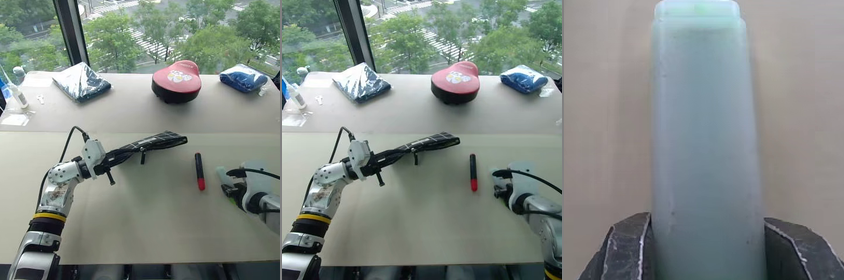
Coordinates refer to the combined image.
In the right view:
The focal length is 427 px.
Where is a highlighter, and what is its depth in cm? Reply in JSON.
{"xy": [704, 161], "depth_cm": 8.9}
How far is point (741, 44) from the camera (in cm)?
9.7
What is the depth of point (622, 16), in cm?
11.7
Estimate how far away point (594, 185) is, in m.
0.107
